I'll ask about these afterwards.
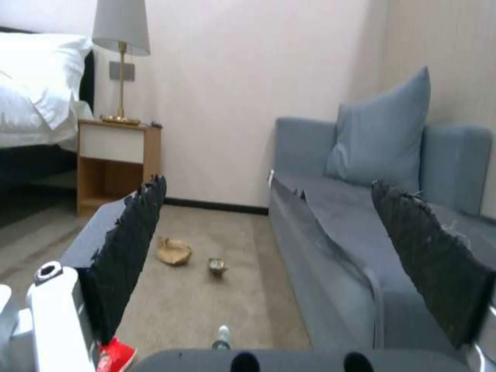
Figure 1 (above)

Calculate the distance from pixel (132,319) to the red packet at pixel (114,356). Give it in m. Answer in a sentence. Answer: The red packet at pixel (114,356) lies at a distance from pixel (132,319) of about 0.2 metres.
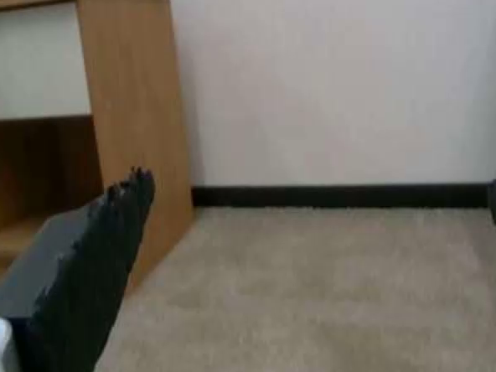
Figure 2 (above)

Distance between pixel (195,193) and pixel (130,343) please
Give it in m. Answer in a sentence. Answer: As the crow flies, pixel (195,193) to pixel (130,343) is 0.5 metres.
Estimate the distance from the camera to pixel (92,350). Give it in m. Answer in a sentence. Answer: From the lens, pixel (92,350) is about 0.1 metres away.
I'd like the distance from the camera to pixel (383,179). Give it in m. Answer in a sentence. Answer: Looking through the camera, pixel (383,179) is about 1.0 metres away.
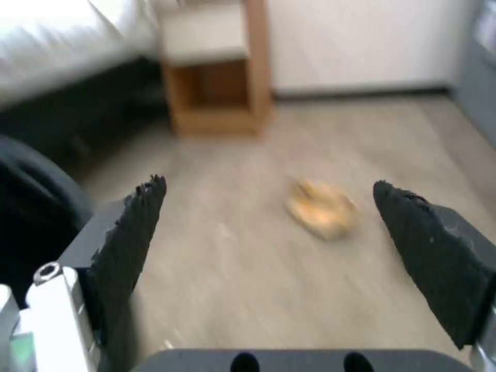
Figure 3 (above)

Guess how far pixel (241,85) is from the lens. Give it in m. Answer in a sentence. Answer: Pixel (241,85) is at a depth of 1.3 metres.
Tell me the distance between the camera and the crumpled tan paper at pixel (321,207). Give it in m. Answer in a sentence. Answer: The depth of the crumpled tan paper at pixel (321,207) is 0.6 metres.
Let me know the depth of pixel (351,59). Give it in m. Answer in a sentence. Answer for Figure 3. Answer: Measured from the camera, pixel (351,59) is 1.2 metres away.
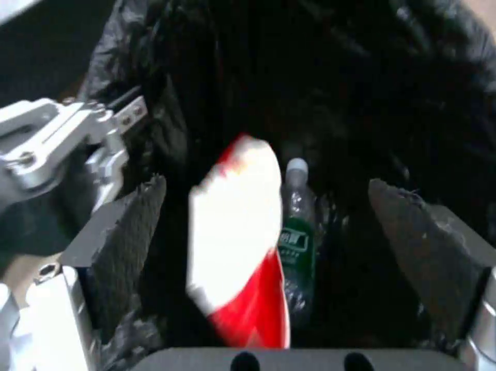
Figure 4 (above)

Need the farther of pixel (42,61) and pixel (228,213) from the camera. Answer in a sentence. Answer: Seen from the camera, of pixel (42,61) and pixel (228,213) the further one is pixel (42,61).
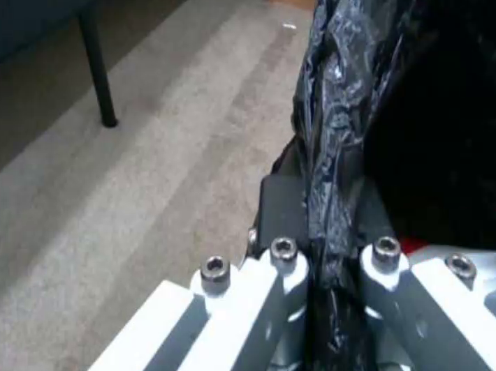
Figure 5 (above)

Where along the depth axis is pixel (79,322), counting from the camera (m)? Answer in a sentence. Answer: In camera coordinates, pixel (79,322) has a depth of 0.5 metres.
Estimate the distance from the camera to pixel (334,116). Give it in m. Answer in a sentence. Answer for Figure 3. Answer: The camera sees pixel (334,116) at a depth of 1.1 metres.
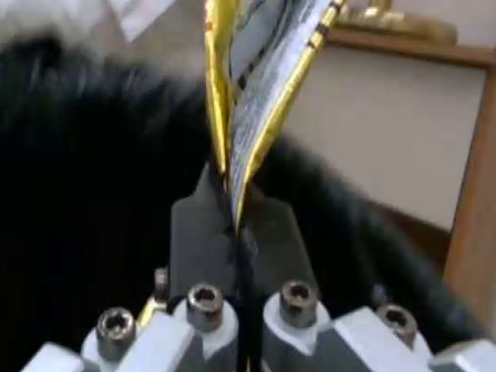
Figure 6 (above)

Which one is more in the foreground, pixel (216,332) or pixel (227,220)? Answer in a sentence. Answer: Between pixel (227,220) and pixel (216,332), the nearer to the camera turns out to be pixel (216,332).
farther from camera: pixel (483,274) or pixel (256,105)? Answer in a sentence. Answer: Of pixel (483,274) and pixel (256,105), the one sitting further away is pixel (483,274).
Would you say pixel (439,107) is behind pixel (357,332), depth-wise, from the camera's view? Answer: Yes
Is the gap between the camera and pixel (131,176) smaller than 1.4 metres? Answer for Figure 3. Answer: Yes
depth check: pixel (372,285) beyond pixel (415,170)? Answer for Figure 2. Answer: No
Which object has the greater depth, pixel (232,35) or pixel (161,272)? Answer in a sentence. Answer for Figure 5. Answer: Seen from the camera, of pixel (232,35) and pixel (161,272) the further one is pixel (232,35).
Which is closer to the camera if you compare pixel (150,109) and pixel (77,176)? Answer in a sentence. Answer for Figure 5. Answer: When pixel (150,109) and pixel (77,176) are compared by distance to the camera, the closer is pixel (77,176).
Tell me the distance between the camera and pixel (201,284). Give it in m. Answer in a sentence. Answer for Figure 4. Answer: From where the picture was taken, pixel (201,284) is about 0.2 metres away.
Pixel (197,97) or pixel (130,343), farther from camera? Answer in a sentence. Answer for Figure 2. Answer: Comparing how far pixel (197,97) and pixel (130,343) are from the camera, the farther is pixel (197,97).
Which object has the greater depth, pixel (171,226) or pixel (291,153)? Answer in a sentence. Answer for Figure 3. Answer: Of the two, pixel (171,226) and pixel (291,153), the farther is pixel (291,153).
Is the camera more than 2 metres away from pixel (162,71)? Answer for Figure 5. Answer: No
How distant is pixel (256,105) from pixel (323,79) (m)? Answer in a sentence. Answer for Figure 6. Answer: Measured point to point, pixel (323,79) and pixel (256,105) are 0.5 metres apart.
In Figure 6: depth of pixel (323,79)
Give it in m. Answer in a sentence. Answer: Along the camera's viewing axis, pixel (323,79) is 0.7 metres out.
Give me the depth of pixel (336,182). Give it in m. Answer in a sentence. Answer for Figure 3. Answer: The distance from the camera to pixel (336,182) is 0.8 metres.
